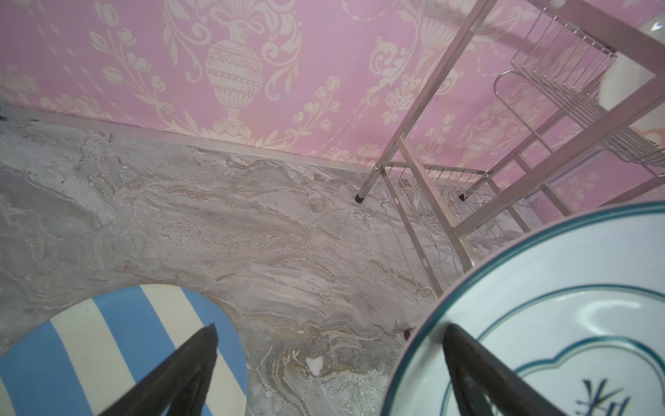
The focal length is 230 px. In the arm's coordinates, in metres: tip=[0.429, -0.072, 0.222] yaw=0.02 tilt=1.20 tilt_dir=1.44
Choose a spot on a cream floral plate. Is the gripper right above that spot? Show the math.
Cream floral plate: at (562, 304)
Where the gripper would land: (256, 387)
Offset right in the picture ≈ 0.083 m
Offset up in the picture ≈ 0.008 m
Picture right, in the arm's axes = (cos(yaw), sin(yaw)) = (cos(0.02), sin(0.02)) = (1.000, 0.020)
Picture up, in the arm's axes = (-sin(yaw), cos(yaw)) = (-0.020, 1.000)
Move = offset right × picture right + offset up × picture up = 0.083 × (1.000, 0.020) + 0.008 × (-0.020, 1.000) = (0.083, 0.010) m
Goal = tip + move = (0.429, -0.072) + (0.083, 0.010) = (0.512, -0.062) m
Length of the move = √(0.083² + 0.010²) = 0.084 m
Lined up (within 0.02 m)? 0.084 ≥ 0.02, so no
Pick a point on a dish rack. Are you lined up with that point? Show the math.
Dish rack: at (455, 227)
Where the gripper would land: (256, 387)
Offset right in the picture ≈ 0.171 m
Offset up in the picture ≈ 0.125 m
Picture right, in the arm's axes = (cos(yaw), sin(yaw)) = (cos(0.02), sin(0.02)) = (1.000, 0.020)
Picture up, in the arm's axes = (-sin(yaw), cos(yaw)) = (-0.020, 1.000)
Move = offset right × picture right + offset up × picture up = 0.171 × (1.000, 0.020) + 0.125 × (-0.020, 1.000) = (0.169, 0.128) m
Goal = tip + move = (0.429, -0.072) + (0.169, 0.128) = (0.598, 0.056) m
Length of the move = √(0.169² + 0.128²) = 0.212 m
Lined up (within 0.02 m)? 0.212 ≥ 0.02, so no
